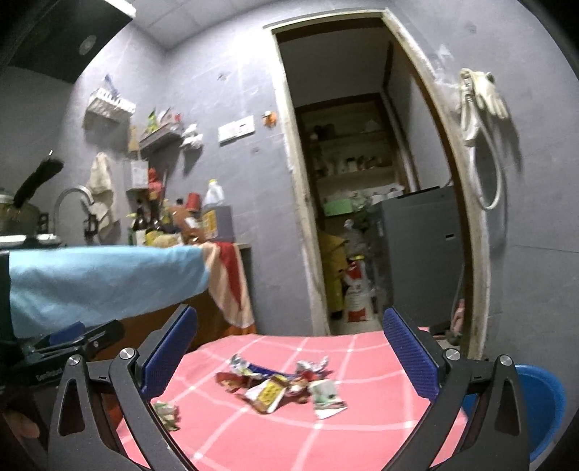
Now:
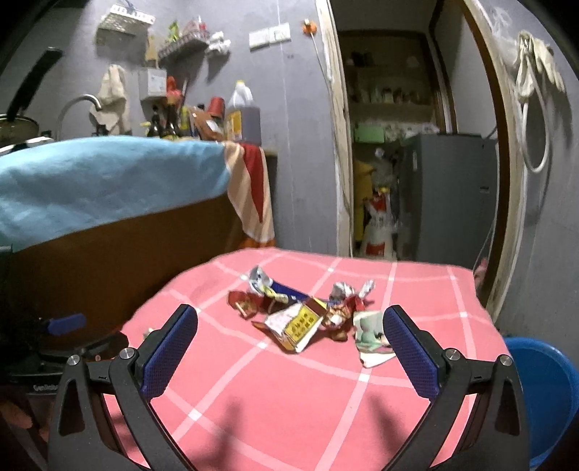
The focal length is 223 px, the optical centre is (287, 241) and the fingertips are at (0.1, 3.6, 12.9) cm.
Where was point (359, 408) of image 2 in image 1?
[313, 445]
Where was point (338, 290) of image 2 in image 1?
[301, 366]
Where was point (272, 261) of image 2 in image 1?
[250, 347]
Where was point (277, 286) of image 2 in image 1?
[253, 367]
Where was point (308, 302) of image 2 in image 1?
[272, 378]
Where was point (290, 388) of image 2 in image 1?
[263, 435]
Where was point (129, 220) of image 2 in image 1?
[132, 318]
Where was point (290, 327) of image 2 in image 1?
[262, 396]
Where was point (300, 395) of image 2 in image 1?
[270, 439]
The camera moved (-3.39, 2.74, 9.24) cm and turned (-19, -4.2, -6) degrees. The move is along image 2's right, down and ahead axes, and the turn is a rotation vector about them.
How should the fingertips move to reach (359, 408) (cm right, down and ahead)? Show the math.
Same point in image 1: (313, 445)
Lens distortion: too large to triangulate
Depth by eye ≈ 13.0 cm
Right of the camera ≈ 5.6 cm
Down from the camera ≈ 13.0 cm
From the fingertips = (right, down, depth) - fingertips = (5.6, 13.0, 13.0) - (0.1, 3.6, 12.9) = (5.5, 9.4, 0.1) cm
Between the fingers? no
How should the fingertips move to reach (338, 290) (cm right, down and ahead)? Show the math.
Same point in image 1: (301, 366)
Lens distortion: too large to triangulate
Depth by eye ≈ 28.0 cm
Right of the camera ≈ 6.7 cm
Down from the camera ≈ 6.3 cm
From the fingertips = (right, down, depth) - fingertips = (6.7, 6.3, 28.0) - (0.1, 3.6, 12.9) = (6.6, 2.7, 15.1) cm
Between the fingers? no
